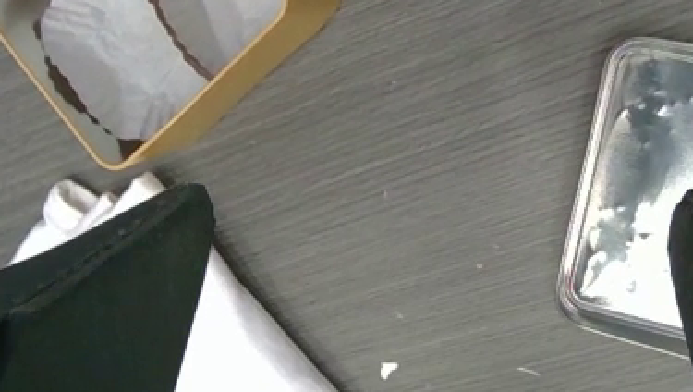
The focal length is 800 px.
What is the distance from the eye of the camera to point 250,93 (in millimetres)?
368

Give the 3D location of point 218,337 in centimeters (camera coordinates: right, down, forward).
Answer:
(-5.6, 6.3, 38.0)

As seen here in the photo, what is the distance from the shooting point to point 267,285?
38.9 centimetres

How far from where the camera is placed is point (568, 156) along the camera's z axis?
12.59 inches

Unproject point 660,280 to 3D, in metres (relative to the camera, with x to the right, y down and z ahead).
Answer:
(0.128, 0.035, 0.318)

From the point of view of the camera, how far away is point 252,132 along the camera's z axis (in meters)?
0.37

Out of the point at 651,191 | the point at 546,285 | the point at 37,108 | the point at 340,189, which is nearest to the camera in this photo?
the point at 651,191

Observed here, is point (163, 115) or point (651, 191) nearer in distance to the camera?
point (651, 191)

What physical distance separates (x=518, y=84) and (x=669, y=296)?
0.11m

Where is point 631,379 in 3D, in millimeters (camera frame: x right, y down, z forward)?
(120, 77, 333)

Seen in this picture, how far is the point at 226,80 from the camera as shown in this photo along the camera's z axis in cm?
32.3

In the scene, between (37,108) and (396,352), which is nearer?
(396,352)

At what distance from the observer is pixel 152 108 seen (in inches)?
14.60

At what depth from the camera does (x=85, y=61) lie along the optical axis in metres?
0.37

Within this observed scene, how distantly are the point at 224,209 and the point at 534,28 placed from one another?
16.9 centimetres

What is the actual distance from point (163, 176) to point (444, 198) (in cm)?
13.9

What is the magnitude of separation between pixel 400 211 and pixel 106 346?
0.812 feet

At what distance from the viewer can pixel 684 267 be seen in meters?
0.14

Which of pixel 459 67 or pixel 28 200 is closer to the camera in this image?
pixel 459 67

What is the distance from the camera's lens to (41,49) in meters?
0.36

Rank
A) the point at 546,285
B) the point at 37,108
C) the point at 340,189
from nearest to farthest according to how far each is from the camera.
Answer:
the point at 546,285 < the point at 340,189 < the point at 37,108

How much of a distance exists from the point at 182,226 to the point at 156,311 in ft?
0.05

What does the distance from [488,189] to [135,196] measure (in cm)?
16.1
